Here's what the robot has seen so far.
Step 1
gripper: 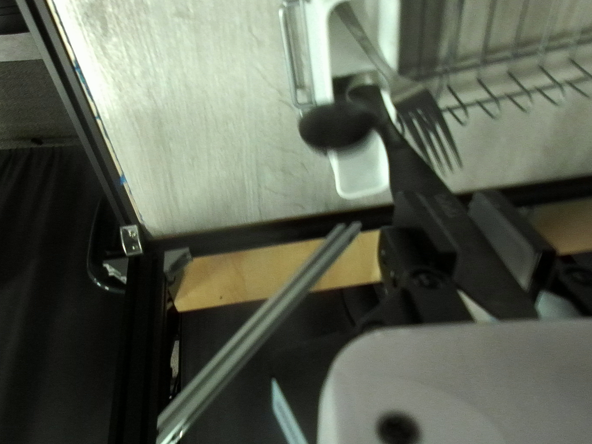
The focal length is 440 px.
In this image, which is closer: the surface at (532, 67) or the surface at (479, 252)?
the surface at (479, 252)

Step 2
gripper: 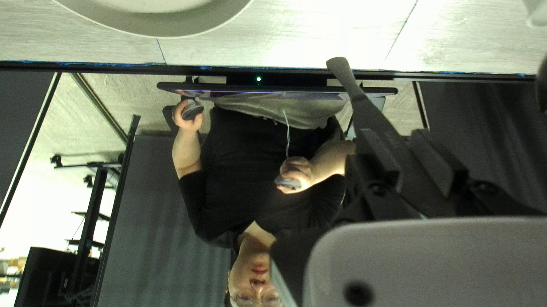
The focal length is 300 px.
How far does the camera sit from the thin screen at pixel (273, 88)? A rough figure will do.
I'd say 46 cm.

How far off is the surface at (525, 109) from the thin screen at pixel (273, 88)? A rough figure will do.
Around 102 cm.

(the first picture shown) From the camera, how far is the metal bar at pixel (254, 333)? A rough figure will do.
It's roughly 42 cm from the lens.

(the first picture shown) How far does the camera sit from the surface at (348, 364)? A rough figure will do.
About 8 cm from the camera.

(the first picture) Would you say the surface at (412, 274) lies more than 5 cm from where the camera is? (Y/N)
Y

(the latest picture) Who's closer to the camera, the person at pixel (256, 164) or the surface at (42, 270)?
The person at pixel (256, 164), it seems.

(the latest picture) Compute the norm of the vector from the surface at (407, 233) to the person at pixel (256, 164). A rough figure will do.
Close to 94 cm.

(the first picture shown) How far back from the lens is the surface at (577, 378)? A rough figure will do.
Approximately 8 cm.

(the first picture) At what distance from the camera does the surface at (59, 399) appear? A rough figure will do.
Estimated at 80 cm.

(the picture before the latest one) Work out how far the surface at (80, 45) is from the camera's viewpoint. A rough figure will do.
The depth is 33 cm.

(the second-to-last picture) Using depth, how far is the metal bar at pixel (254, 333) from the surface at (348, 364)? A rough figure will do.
Estimated: 35 cm.

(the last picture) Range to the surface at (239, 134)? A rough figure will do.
I'd say 102 cm.

